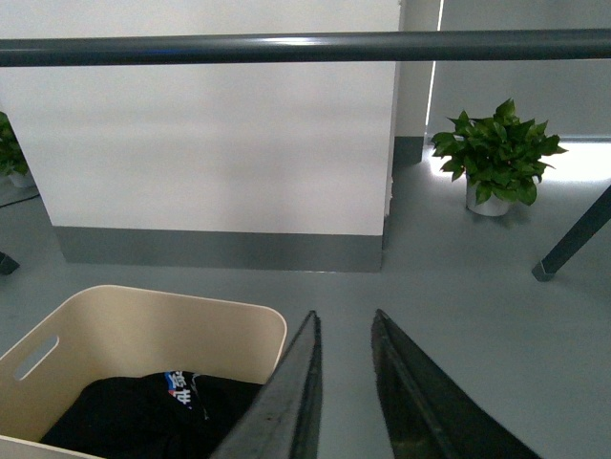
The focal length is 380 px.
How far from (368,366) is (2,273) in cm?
130.1

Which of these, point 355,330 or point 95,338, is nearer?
point 355,330

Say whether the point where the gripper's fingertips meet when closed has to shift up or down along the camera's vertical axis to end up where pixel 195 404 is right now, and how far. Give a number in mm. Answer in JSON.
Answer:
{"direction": "down", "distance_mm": 249}

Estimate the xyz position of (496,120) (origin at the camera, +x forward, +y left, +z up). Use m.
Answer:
(1.189, -0.602, 0.356)

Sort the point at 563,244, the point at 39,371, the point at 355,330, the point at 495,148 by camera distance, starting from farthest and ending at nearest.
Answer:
the point at 495,148 > the point at 563,244 > the point at 39,371 > the point at 355,330

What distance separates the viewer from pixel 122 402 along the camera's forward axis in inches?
22.90

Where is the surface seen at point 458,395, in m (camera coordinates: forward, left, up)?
(0.066, -0.027, -0.028)

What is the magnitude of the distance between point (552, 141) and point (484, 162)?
0.213m

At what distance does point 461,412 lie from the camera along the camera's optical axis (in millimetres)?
62

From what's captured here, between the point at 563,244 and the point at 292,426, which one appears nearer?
the point at 292,426

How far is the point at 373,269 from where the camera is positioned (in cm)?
102.3

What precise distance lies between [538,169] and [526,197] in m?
0.104

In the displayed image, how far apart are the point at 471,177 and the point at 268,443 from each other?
4.245 feet

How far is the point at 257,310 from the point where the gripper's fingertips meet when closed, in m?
0.472

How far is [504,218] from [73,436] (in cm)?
127.6

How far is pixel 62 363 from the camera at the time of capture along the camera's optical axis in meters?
0.568

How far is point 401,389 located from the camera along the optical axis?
7.0 cm

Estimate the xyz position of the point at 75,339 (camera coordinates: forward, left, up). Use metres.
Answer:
(0.589, 0.359, -0.165)

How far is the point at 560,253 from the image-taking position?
0.901 m

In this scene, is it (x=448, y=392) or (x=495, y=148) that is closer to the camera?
(x=448, y=392)

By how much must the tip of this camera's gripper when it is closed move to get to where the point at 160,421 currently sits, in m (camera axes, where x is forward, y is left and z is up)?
(0.475, 0.229, -0.263)

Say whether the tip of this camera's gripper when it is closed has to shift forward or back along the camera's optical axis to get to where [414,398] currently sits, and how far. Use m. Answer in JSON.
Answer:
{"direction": "back", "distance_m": 0.032}

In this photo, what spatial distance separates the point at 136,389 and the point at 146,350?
0.069 meters

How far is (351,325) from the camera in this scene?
8.9 cm

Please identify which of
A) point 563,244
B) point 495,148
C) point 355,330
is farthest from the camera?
point 495,148

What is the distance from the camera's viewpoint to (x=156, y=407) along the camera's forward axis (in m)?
0.589

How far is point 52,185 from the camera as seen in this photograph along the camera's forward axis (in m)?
0.958
